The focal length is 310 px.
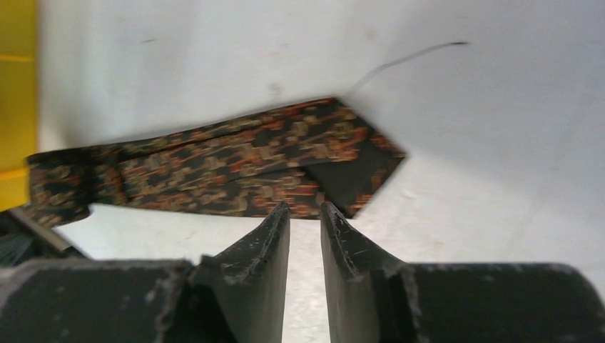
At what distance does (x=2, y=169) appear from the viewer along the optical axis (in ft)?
1.037

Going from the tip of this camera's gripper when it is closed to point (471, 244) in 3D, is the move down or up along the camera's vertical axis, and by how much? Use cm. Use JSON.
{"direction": "down", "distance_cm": 2.5}

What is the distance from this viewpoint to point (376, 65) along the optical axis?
18.1 cm

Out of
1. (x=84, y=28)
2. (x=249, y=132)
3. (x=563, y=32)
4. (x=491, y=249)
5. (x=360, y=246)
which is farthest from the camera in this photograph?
(x=84, y=28)

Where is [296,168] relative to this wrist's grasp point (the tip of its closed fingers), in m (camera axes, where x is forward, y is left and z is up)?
(0.058, 0.005, 0.020)

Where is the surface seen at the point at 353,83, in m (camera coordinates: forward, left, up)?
(0.188, -0.030, 0.054)

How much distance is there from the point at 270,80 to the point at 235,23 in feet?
0.154

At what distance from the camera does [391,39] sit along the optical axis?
0.572 feet

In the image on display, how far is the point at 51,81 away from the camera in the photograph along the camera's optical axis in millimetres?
307

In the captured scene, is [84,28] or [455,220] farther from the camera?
[84,28]

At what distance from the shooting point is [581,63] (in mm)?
144

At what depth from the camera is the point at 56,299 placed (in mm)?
32

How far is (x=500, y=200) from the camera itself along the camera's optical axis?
0.170 meters

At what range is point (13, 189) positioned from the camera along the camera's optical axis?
0.335m

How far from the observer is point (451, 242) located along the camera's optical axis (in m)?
0.186

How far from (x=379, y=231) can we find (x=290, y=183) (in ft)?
0.223

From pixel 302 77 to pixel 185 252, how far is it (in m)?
0.193

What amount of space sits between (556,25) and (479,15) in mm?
34

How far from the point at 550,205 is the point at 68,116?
1.335 feet

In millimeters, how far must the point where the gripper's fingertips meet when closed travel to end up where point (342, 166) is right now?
56

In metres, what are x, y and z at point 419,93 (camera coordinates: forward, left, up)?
(0.175, -0.065, 0.044)

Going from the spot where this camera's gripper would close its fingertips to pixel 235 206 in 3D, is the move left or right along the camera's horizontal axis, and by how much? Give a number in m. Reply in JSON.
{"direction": "left", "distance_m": 0.052}

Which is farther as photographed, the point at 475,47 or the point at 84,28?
the point at 84,28

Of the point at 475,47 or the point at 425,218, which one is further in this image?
the point at 425,218

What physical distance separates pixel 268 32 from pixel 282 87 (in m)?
0.037

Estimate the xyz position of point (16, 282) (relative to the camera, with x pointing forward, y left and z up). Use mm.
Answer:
(33, 32, -12)

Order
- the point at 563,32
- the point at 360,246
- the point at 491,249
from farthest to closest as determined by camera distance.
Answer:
1. the point at 491,249
2. the point at 563,32
3. the point at 360,246
